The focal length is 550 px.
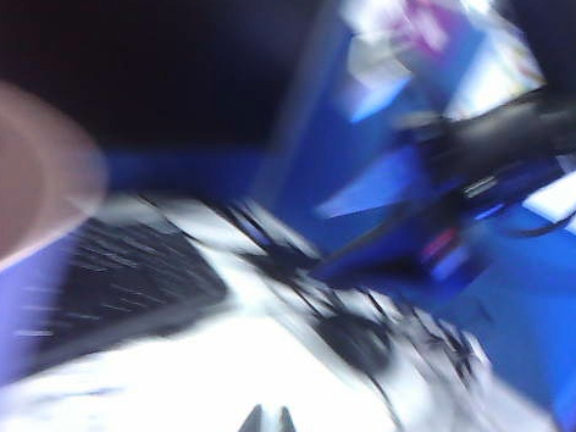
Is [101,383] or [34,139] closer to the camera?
[34,139]

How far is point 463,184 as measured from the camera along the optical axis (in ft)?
0.999

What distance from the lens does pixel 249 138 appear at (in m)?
0.669

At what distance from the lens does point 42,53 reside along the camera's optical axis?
433mm

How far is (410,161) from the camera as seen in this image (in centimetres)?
36.6

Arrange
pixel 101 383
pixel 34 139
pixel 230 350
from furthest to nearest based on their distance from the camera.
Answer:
1. pixel 230 350
2. pixel 101 383
3. pixel 34 139

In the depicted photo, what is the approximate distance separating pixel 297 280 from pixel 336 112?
32.0 cm

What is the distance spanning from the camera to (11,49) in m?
0.416

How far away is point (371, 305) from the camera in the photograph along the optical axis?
0.725 m

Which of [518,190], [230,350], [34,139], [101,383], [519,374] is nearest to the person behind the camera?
[34,139]

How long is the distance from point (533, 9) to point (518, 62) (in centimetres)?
46.1

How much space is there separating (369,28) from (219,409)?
59.4 centimetres

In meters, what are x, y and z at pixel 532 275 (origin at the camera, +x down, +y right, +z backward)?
(0.078, 0.323, -0.719)

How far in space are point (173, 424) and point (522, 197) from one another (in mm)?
316

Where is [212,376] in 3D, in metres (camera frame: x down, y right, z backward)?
(0.143, -0.066, -0.510)

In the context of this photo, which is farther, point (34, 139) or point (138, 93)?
point (138, 93)

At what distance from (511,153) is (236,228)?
20.57 inches

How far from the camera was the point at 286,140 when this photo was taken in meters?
0.957

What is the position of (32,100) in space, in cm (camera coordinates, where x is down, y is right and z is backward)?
(-9.2, -20.2, -45.1)

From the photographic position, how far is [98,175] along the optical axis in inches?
28.32

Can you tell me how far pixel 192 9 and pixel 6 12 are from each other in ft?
0.516

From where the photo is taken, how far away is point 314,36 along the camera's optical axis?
64.1 centimetres

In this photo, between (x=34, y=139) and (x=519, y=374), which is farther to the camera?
(x=519, y=374)
